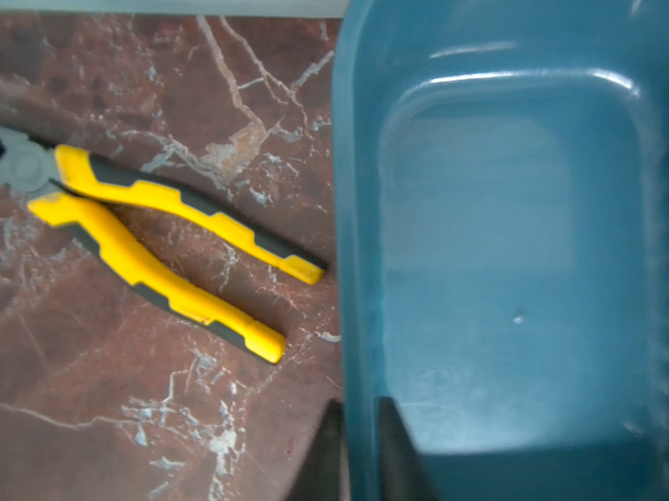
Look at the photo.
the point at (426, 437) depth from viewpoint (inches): 5.3
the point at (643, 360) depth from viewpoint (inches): 4.9
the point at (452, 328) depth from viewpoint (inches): 5.2
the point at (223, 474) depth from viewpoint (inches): 5.9
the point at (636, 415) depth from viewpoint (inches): 5.0
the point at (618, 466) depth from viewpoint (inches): 5.0
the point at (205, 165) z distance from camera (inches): 5.7
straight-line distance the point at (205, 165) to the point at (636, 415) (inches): 9.3
